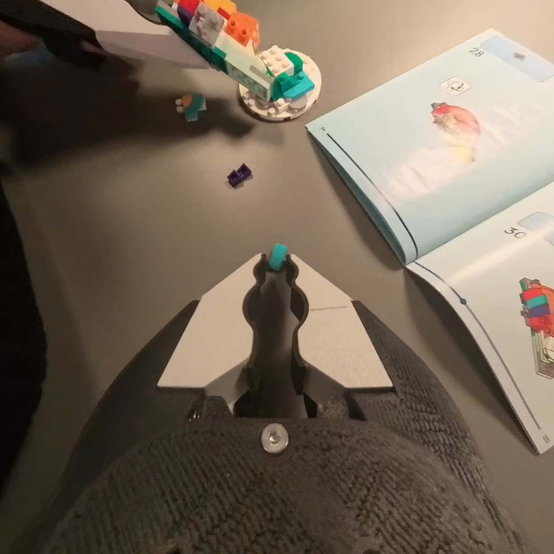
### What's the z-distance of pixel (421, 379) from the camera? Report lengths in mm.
Roughly 66 mm.

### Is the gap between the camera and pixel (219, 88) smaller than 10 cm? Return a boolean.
False

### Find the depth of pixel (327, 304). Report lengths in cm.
Roughly 9.4 cm.

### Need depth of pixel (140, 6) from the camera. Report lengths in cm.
Roughly 17.3 cm.

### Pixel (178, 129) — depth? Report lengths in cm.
Roughly 18.2 cm.

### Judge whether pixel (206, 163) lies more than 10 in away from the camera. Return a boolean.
False

